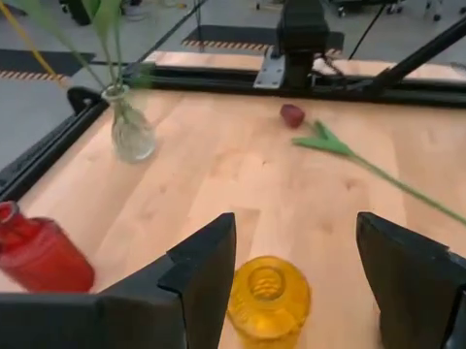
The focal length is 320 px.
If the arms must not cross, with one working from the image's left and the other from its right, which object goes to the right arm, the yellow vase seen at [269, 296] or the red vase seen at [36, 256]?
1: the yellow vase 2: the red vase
1: the yellow vase
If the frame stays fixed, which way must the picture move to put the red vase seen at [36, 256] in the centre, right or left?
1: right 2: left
1: right
